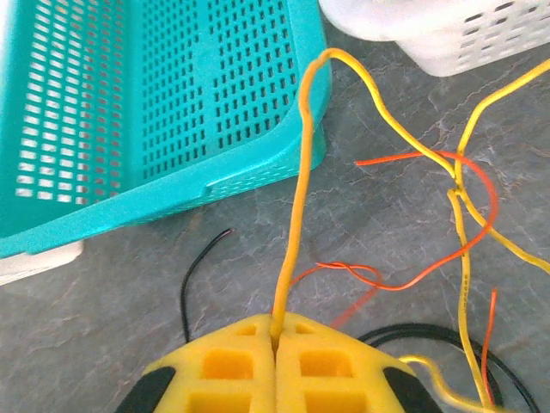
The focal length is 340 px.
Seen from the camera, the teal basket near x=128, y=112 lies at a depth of 34.1 centimetres.
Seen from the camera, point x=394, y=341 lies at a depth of 19.2 centimetres.
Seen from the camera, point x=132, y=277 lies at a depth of 30.1 centimetres.
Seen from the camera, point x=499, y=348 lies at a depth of 16.8 centimetres.
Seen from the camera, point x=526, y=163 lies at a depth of 18.0 centimetres.
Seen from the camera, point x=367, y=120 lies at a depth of 22.8 centimetres.
